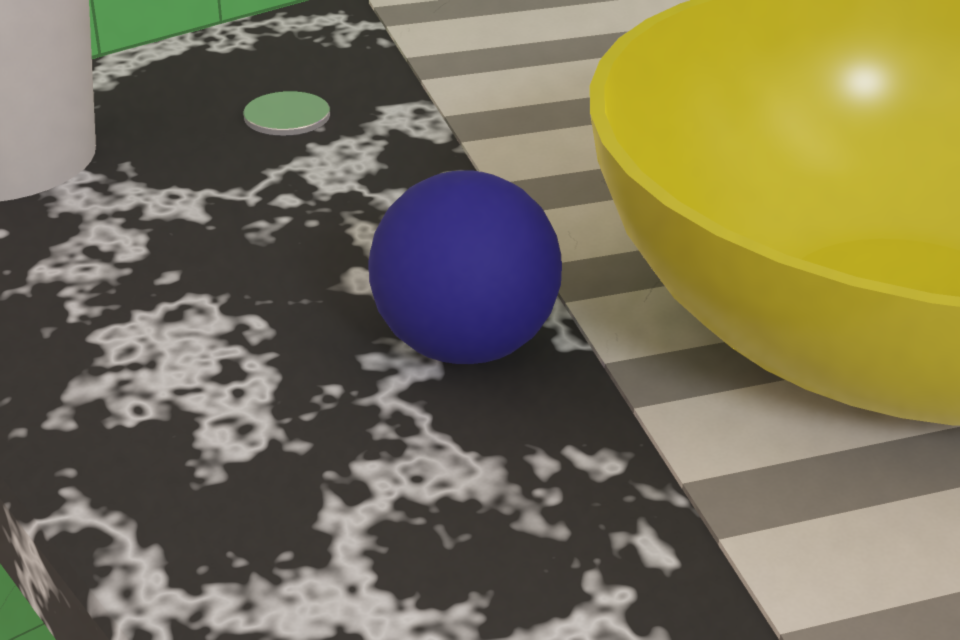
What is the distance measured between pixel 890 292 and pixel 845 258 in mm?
100

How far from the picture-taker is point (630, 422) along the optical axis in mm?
294

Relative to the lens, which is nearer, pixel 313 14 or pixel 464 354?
pixel 464 354

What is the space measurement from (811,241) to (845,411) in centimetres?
5.9

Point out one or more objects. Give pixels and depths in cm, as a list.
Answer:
- ball [465,267]: 28.4 cm

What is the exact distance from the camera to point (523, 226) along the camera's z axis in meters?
0.289

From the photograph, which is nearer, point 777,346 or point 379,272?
point 777,346

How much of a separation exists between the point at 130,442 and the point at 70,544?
0.029m

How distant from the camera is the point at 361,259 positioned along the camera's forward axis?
0.344 meters

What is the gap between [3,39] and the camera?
340 millimetres

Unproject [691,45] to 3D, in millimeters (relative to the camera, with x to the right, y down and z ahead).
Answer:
(49, -63, 339)

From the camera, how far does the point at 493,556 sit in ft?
0.859

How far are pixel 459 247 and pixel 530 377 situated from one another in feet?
0.121

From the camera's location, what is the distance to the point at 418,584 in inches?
10.07

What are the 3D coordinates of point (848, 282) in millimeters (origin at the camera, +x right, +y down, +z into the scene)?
(60, -6, 240)

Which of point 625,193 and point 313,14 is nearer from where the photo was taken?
point 625,193

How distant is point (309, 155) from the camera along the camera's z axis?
0.386m

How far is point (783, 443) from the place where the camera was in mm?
287
